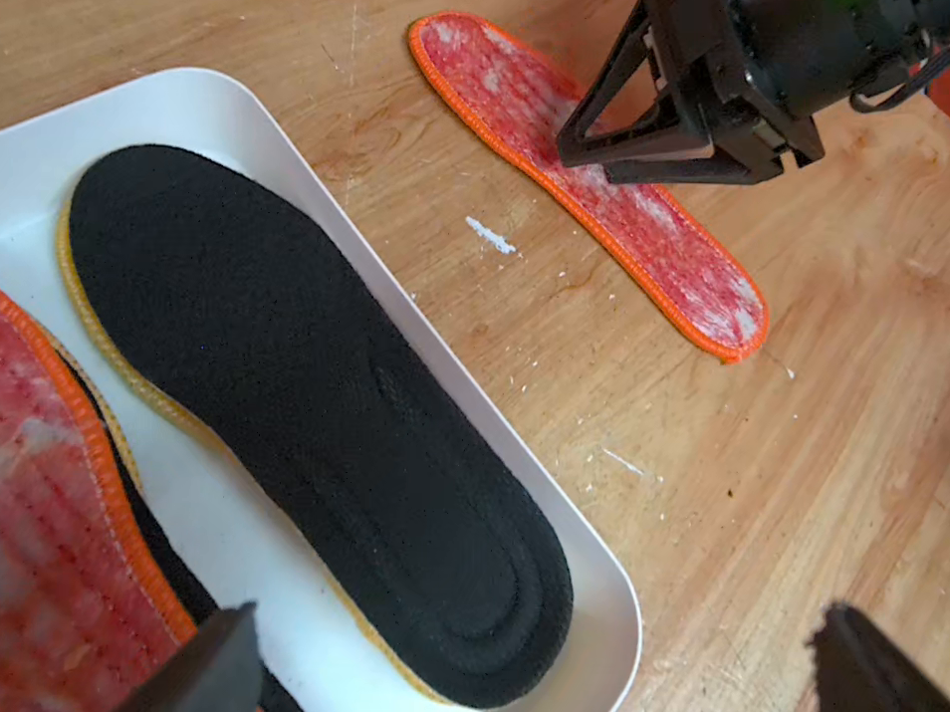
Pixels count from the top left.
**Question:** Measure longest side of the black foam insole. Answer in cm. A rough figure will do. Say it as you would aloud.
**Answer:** Twenty-three centimetres

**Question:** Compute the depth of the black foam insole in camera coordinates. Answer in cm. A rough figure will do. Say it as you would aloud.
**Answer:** Twenty-four centimetres

